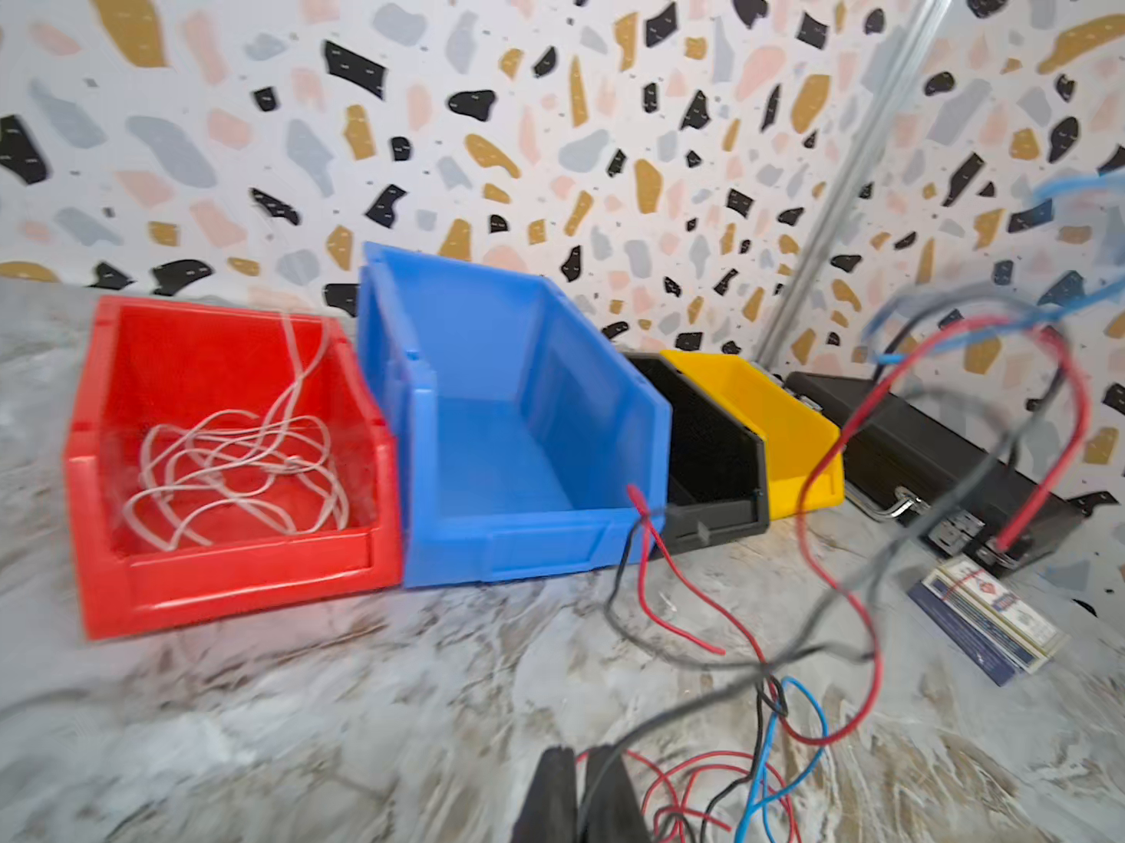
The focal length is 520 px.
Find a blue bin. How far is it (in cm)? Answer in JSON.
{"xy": [526, 419], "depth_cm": 45.9}
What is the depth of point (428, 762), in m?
0.223
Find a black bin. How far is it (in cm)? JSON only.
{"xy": [716, 452], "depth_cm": 42.3}
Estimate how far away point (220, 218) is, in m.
0.459
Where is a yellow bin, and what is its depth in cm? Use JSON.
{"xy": [798, 433], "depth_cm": 49.3}
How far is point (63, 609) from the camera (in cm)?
22.5
